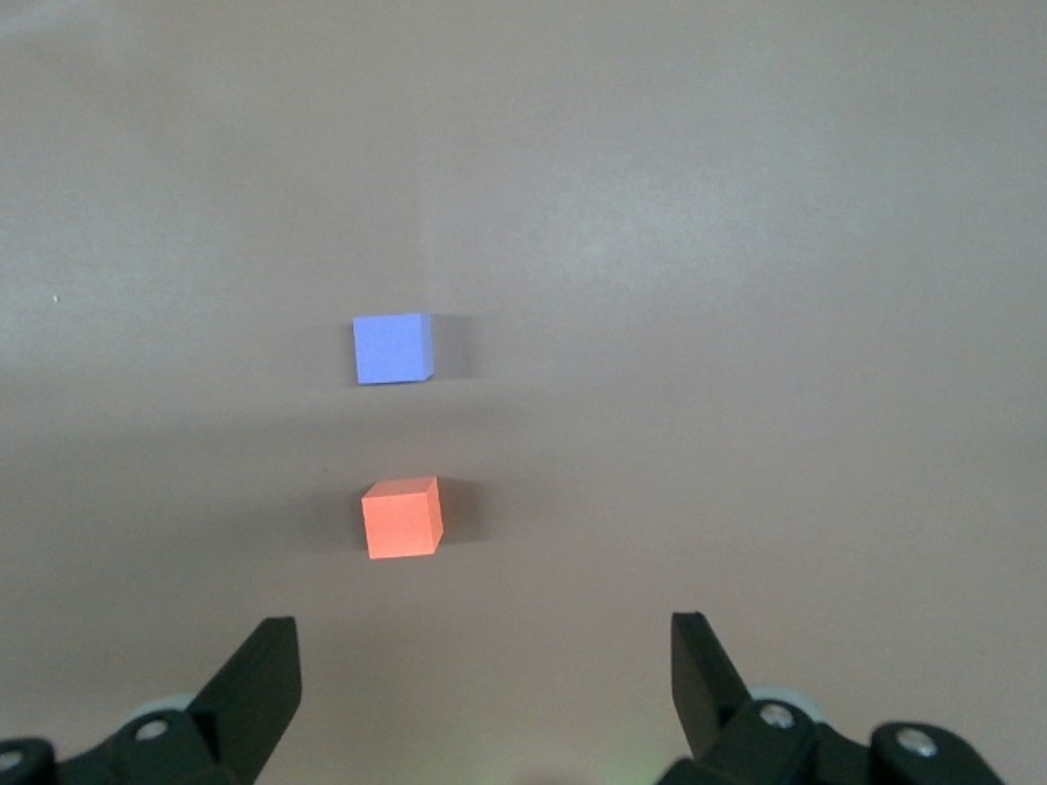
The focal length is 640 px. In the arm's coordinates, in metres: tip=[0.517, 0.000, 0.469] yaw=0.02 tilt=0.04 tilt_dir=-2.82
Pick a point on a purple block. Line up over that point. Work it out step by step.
Purple block: pixel (395, 347)
Spot straight below the gripper: (530, 393)
Error right in the picture ~ -0.119 m
Error up in the picture ~ 0.051 m
Picture right, in the arm's axes = (cos(yaw), sin(yaw)) = (cos(0.02), sin(0.02)) = (1.000, 0.020)
Picture up, in the arm's axes = (-sin(yaw), cos(yaw)) = (-0.020, 1.000)
Move = error right * picture right + error up * picture up = -0.119 * (1.000, 0.020) + 0.051 * (-0.020, 1.000) = (-0.120, 0.049) m
New position = tip + move = (0.517, 0.000) + (-0.120, 0.049) = (0.397, 0.049) m
Distance to move = sqrt((-0.120)**2 + 0.049**2) = 0.130 m
Already lined up (within 0.02 m)? 0.130 >= 0.02, so no
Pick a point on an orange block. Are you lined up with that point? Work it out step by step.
Orange block: pixel (404, 517)
Spot straight below the gripper: (530, 393)
Error right in the picture ~ -0.117 m
Error up in the picture ~ -0.110 m
Picture right, in the arm's axes = (cos(yaw), sin(yaw)) = (cos(0.02), sin(0.02)) = (1.000, 0.020)
Picture up, in the arm's axes = (-sin(yaw), cos(yaw)) = (-0.020, 1.000)
Move = error right * picture right + error up * picture up = -0.117 * (1.000, 0.020) + (-0.110) * (-0.020, 1.000) = (-0.115, -0.112) m
New position = tip + move = (0.517, 0.000) + (-0.115, -0.112) = (0.402, -0.112) m
Distance to move = sqrt((-0.115)**2 + (-0.112)**2) = 0.161 m
Lined up (within 0.02 m)? 0.161 >= 0.02, so no
